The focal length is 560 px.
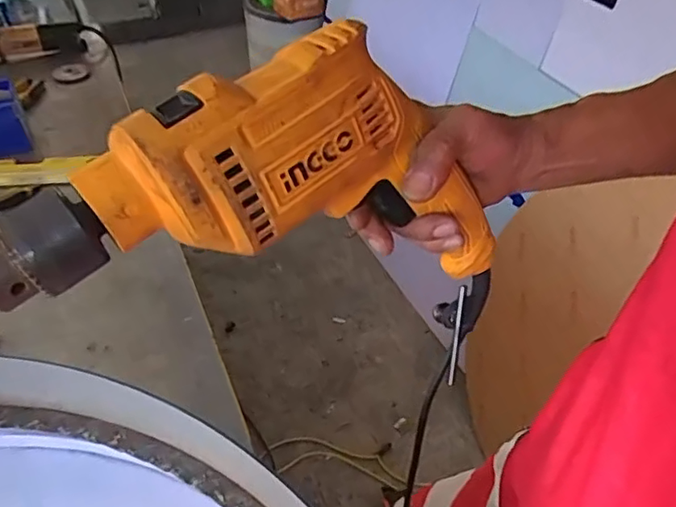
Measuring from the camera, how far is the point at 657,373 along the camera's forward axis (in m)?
0.257

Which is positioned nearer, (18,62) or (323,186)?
(323,186)

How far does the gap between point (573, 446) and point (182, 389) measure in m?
0.496

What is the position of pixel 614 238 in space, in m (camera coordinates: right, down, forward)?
(0.506, -0.025, 1.048)

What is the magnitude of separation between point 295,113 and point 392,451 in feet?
4.112

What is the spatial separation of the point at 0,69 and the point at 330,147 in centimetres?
131.7

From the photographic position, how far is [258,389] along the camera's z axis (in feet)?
5.057

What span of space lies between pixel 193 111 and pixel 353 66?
0.087 m

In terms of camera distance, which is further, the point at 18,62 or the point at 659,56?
the point at 18,62

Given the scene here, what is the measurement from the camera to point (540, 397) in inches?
42.67

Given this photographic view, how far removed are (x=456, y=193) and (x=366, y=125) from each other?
0.092 metres

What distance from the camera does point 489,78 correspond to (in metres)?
1.400

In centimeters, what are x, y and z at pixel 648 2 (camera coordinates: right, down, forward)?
(58.2, -46.8, 111.0)

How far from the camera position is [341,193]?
0.314 metres

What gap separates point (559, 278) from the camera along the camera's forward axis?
1071mm

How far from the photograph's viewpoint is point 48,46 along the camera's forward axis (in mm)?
1330

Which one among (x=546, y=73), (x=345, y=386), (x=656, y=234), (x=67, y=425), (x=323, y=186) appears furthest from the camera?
(x=345, y=386)

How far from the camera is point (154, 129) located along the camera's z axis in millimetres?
253

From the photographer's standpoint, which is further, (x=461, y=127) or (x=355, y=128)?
(x=461, y=127)

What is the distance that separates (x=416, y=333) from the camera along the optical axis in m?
1.691

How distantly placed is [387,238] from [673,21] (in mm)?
1045

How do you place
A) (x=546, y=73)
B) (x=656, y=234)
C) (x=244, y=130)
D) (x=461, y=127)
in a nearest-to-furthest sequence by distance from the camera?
(x=244, y=130)
(x=461, y=127)
(x=656, y=234)
(x=546, y=73)

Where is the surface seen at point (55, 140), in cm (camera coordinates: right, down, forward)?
(-56.0, -21.9, 113.3)
